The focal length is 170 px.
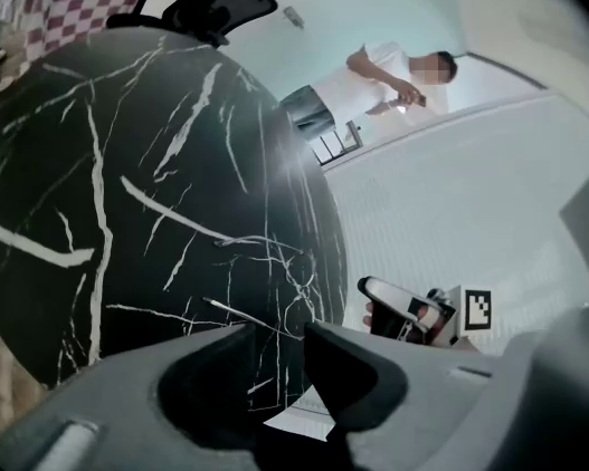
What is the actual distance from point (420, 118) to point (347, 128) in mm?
2005

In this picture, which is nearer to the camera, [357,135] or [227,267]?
[227,267]

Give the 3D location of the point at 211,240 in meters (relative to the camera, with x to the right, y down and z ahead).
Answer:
(-0.091, 0.005, 0.174)

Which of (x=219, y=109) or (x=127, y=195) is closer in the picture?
(x=127, y=195)

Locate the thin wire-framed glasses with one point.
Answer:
(229, 309)

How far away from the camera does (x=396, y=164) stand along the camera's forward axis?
0.72 metres

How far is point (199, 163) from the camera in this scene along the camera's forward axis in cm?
18.7

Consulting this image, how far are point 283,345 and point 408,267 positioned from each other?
0.53m

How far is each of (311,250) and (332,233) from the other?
190mm

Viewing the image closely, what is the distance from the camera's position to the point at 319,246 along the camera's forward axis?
0.42 metres

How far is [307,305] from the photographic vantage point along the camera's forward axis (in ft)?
0.98

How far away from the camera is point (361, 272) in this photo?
0.62 meters

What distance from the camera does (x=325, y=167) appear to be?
955 millimetres

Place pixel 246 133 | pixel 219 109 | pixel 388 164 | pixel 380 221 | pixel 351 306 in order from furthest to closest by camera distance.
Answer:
pixel 388 164
pixel 380 221
pixel 351 306
pixel 246 133
pixel 219 109

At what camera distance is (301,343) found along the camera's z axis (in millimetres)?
246

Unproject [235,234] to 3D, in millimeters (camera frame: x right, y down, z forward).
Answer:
(-74, -1, 205)

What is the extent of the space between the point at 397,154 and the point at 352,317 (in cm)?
77.5

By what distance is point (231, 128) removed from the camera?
0.26 meters
